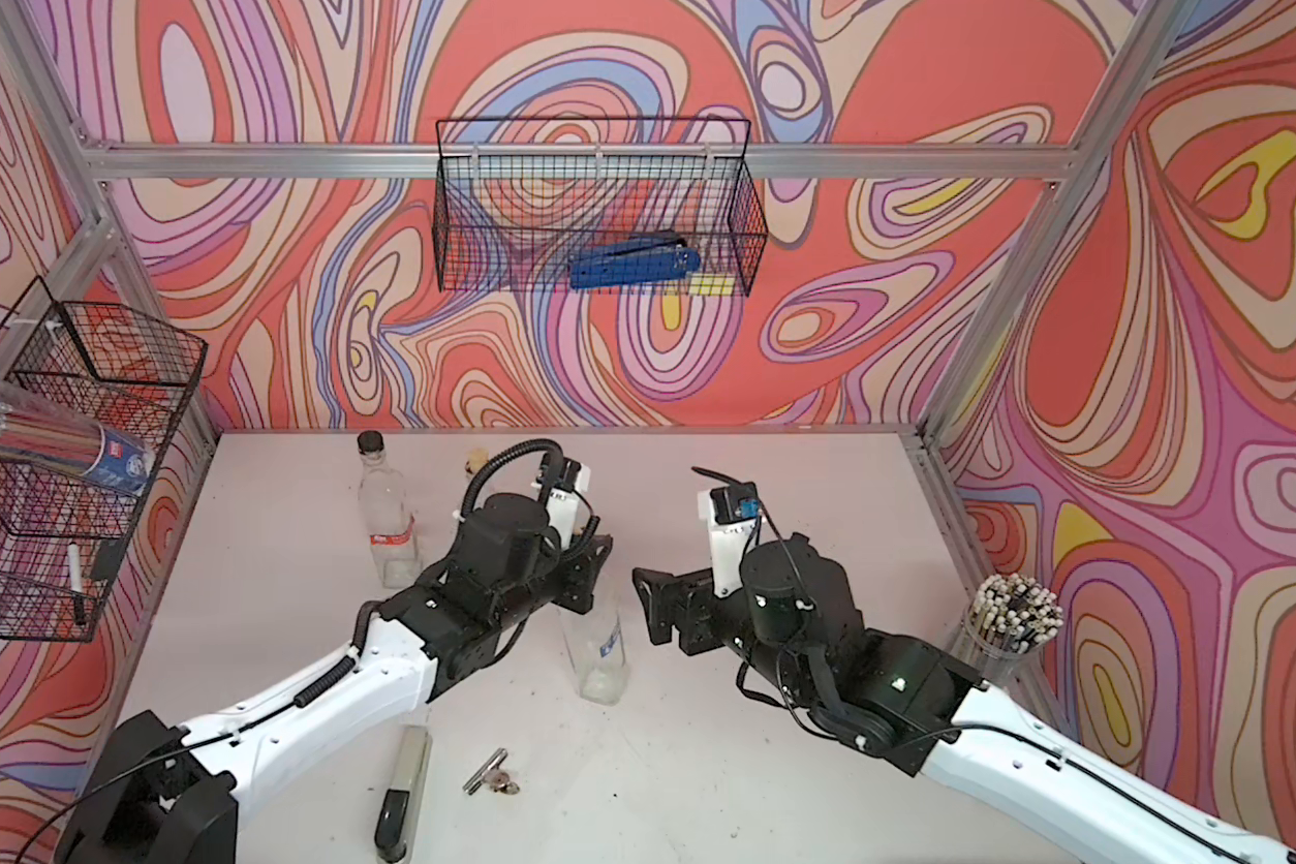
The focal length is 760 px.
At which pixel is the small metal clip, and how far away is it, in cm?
(490, 772), 87.3 cm
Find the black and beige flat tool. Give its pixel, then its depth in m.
(396, 825), 0.796 m
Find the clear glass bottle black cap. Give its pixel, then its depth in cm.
(380, 487), 89.0 cm
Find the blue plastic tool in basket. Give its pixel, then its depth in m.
(670, 255), 0.879 m
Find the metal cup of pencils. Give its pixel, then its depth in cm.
(1014, 612), 80.1 cm
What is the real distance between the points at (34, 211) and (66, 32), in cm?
19.0
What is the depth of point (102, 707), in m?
0.973
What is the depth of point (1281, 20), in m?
0.680
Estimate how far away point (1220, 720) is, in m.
0.745
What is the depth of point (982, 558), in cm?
113.4
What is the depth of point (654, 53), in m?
0.857
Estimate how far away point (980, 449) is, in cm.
115.0
